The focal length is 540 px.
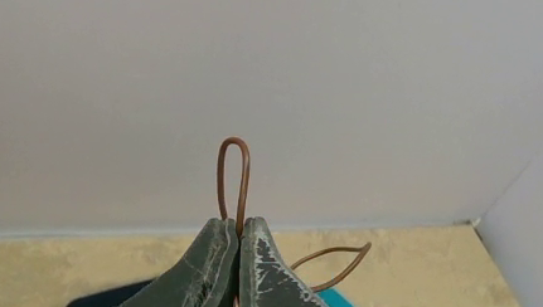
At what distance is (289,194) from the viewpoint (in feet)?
2.795

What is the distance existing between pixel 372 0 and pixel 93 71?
327mm

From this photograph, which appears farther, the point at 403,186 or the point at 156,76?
the point at 403,186

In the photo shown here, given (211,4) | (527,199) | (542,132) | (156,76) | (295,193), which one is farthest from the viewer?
(527,199)

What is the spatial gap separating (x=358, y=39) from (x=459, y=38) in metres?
0.145

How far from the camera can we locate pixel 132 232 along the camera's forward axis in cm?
81.5

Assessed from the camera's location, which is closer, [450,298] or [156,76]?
[156,76]

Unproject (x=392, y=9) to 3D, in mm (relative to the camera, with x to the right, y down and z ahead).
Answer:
(144, -172, 640)

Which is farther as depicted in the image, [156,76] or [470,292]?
[470,292]

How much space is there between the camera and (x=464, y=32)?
27.42 inches

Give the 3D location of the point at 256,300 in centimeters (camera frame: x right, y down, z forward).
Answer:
(-0.2, 2.4, 8.8)

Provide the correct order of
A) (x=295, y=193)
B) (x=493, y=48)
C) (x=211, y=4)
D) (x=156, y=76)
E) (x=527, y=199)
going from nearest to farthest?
1. (x=211, y=4)
2. (x=156, y=76)
3. (x=493, y=48)
4. (x=295, y=193)
5. (x=527, y=199)

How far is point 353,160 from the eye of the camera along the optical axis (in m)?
0.832

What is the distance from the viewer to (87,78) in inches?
23.77

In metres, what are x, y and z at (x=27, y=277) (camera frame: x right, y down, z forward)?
(-0.323, 0.163, 0.714)

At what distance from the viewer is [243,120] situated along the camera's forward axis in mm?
711

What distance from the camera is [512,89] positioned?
806 mm

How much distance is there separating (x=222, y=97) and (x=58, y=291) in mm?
336

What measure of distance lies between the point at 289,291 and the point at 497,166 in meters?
0.941

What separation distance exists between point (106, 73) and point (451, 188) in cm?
63.4

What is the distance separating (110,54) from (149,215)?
11.59 inches

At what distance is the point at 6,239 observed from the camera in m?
0.743

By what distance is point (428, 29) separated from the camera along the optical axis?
2.225ft
